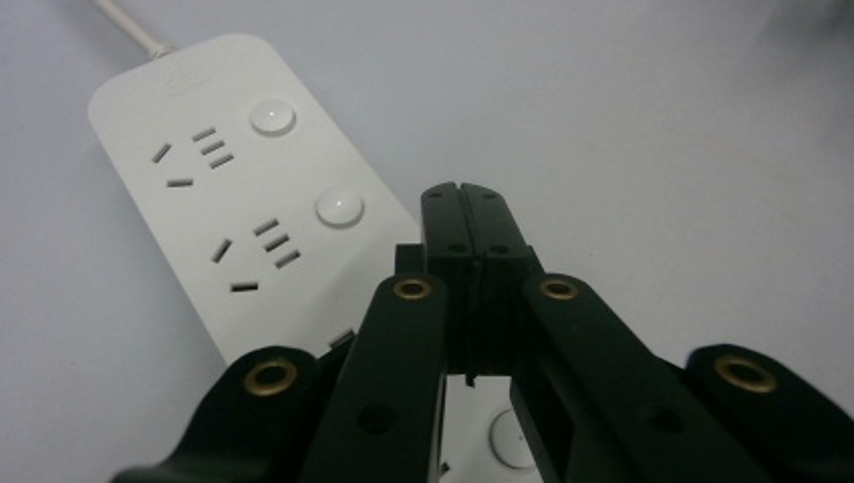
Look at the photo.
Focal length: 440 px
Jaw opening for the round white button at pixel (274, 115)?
15 mm.
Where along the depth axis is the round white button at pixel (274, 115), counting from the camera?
150 mm.
